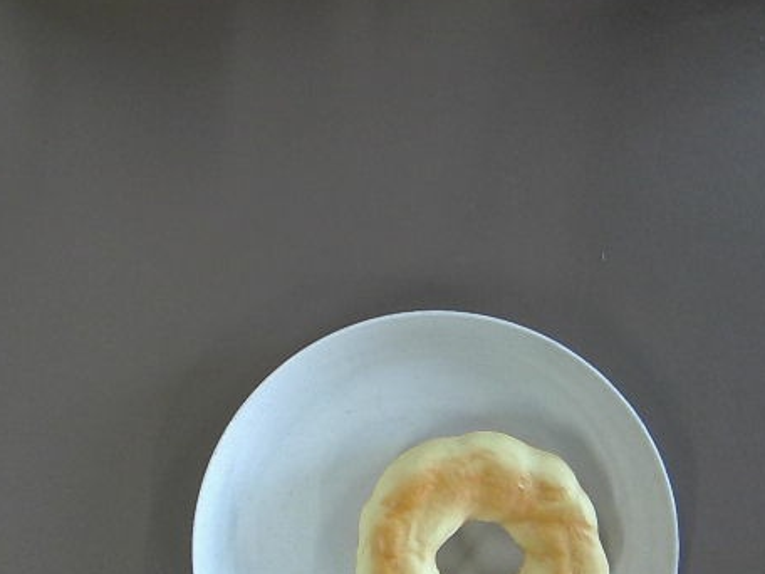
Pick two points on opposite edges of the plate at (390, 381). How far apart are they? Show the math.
Actual span ≈ 19.2 cm
Edge pixels: (195, 527), (676, 527)
Span in pixels = 676 - 195 = 481 px
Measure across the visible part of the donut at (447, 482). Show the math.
Actual span ≈ 9.5 cm
Edge pixels: (358, 556), (604, 556)
Span in pixels = 604 - 358 = 246 px
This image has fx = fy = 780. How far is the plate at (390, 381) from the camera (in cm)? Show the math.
Depth = focal length × actual span / span in pixels = 780 × 19.2 / 481 = 31.1 cm
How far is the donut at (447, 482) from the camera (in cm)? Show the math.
Depth = focal length × actual span / span in pixels = 780 × 9.5 / 246 = 30.1 cm
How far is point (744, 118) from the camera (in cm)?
32.3
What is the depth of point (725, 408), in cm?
32.7
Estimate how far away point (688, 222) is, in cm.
32.5
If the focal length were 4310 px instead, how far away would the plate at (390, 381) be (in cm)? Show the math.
Depth = focal length × actual span / span in pixels = 4310 × 19.2 / 481 = 172.0 cm
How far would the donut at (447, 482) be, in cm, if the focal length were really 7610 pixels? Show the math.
Depth = focal length × actual span / span in pixels = 7610 × 9.5 / 246 = 293.9 cm
